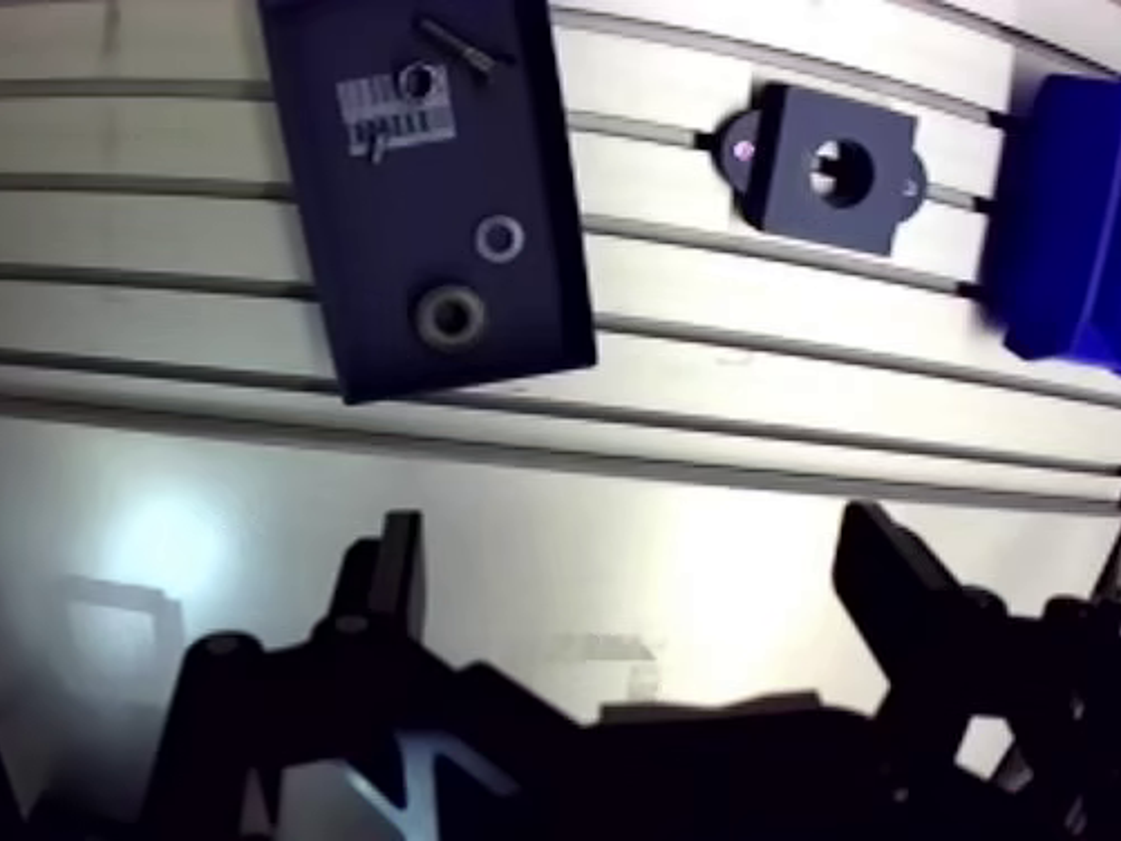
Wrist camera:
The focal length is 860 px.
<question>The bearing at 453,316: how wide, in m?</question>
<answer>0.04 m</answer>
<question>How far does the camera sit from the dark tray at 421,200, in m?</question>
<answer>0.40 m</answer>
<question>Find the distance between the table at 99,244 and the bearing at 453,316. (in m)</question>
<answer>0.19 m</answer>
